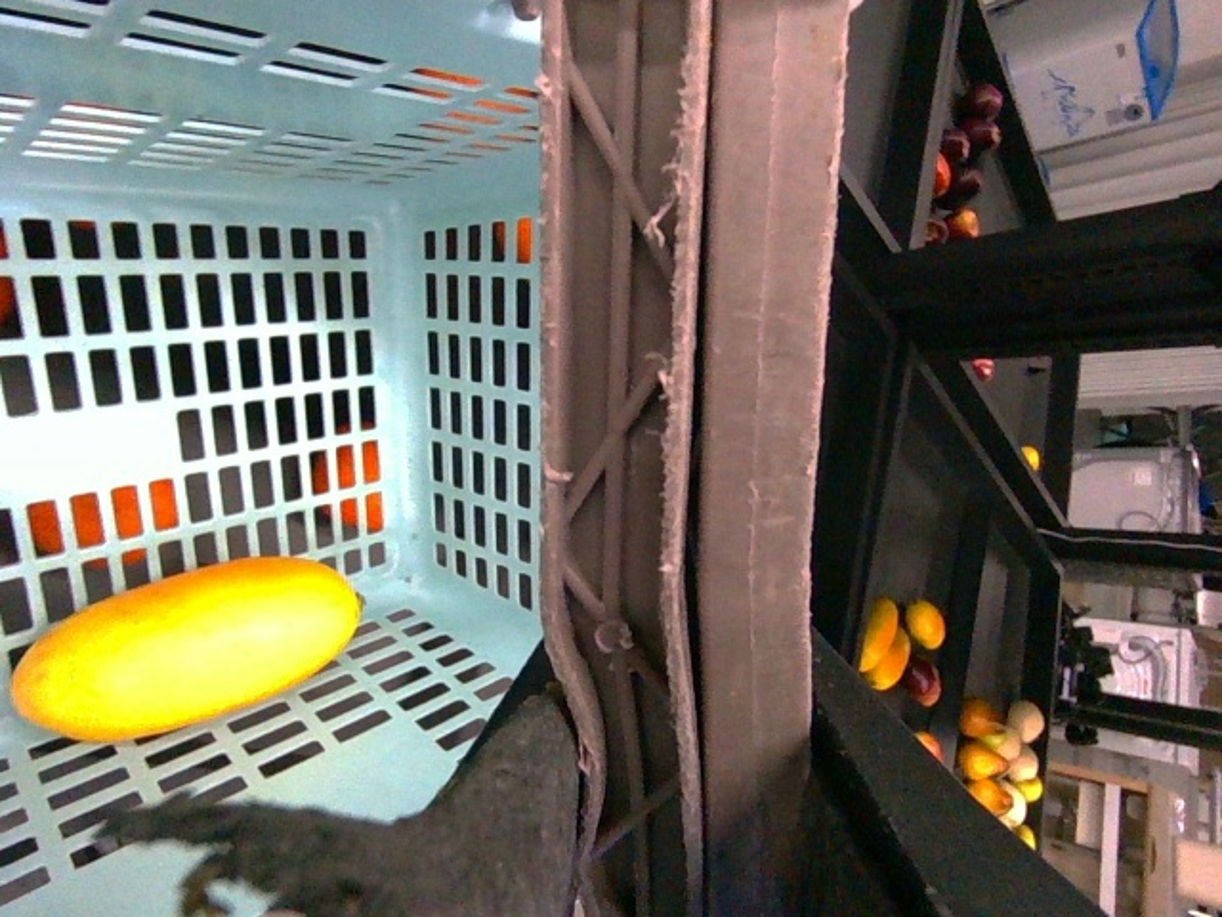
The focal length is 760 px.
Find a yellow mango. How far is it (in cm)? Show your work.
Location: (182, 648)
Edges: (163, 579), (210, 718)
Size in pixels = √((210 − 163)² + (718 − 579)²) = 147 px
Physical size ≈ 5.7 cm
Distance from the camera = focal length × physical size ÷ size in pixels = 760 × 5.7 ÷ 147 = 29.5 cm
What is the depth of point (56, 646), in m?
0.271
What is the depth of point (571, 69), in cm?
7.3
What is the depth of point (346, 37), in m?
0.176
